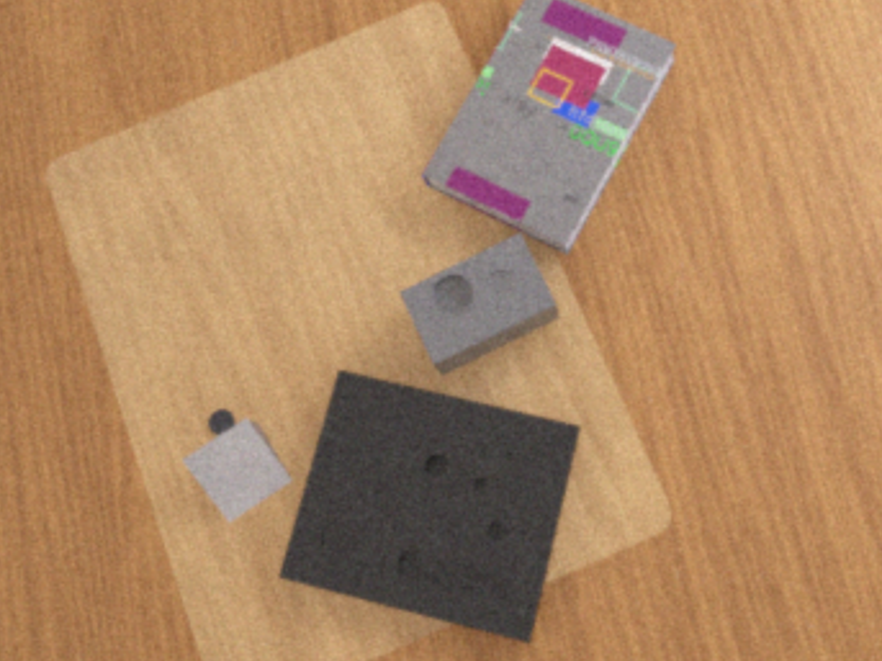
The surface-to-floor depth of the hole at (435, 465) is 12mm.
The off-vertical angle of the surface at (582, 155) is 90°.
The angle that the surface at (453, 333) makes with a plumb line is 90°.
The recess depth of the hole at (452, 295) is 8mm.
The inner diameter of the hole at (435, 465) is 16mm.
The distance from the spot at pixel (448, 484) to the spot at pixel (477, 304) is 130mm.
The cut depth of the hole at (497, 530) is 9mm.
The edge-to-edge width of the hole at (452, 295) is 30mm.
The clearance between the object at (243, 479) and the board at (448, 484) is 14mm.
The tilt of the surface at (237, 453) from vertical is 60°.
